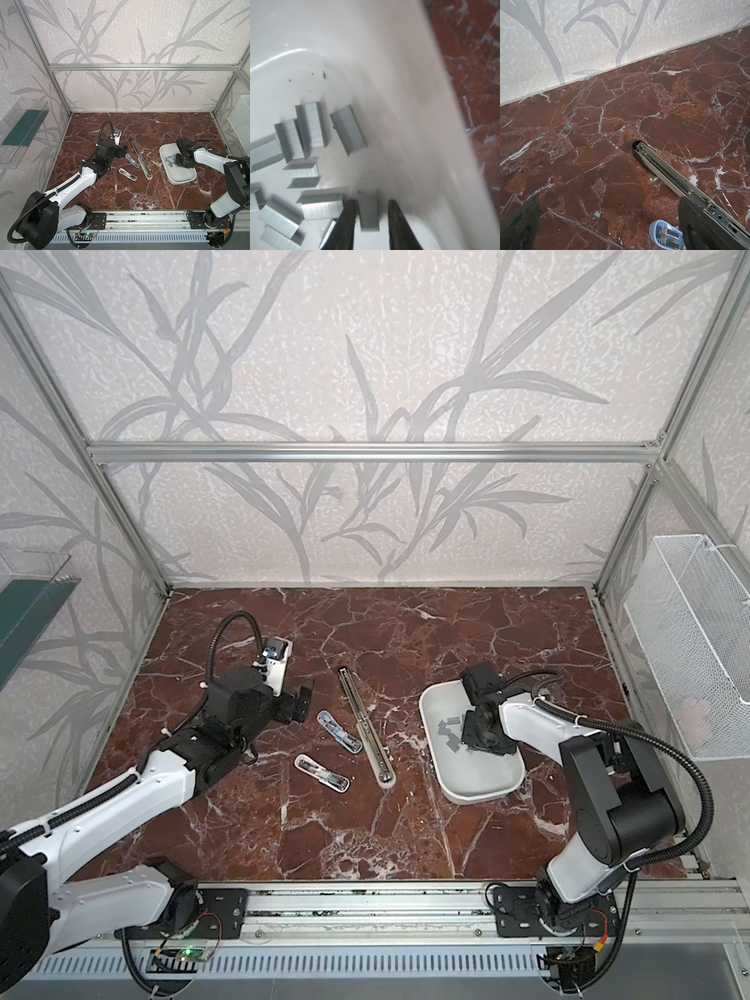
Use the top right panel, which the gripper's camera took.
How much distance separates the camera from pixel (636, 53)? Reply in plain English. The depth of pixel (636, 53) is 52 centimetres.
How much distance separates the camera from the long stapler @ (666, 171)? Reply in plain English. The depth of the long stapler @ (666, 171) is 26 centimetres.
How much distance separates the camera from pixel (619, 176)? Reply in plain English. The depth of pixel (619, 176) is 28 centimetres.
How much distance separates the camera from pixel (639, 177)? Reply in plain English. The depth of pixel (639, 177) is 28 centimetres.
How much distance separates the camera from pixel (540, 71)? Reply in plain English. The depth of pixel (540, 71) is 43 centimetres.
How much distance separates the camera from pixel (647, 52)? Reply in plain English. The depth of pixel (647, 52) is 53 centimetres.
